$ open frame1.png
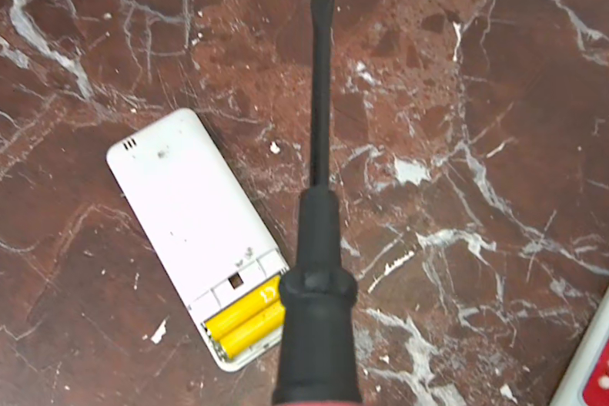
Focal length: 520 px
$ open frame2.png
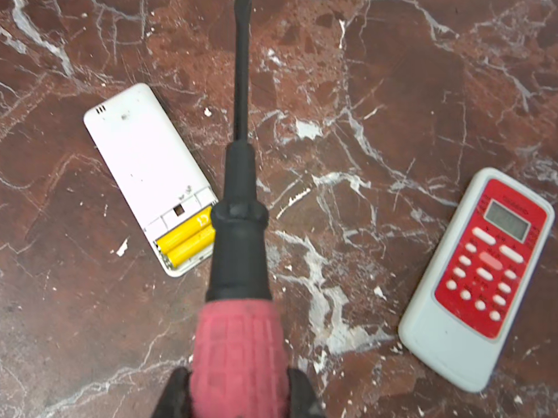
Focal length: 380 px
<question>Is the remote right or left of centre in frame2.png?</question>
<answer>left</answer>
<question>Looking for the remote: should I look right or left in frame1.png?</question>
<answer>left</answer>
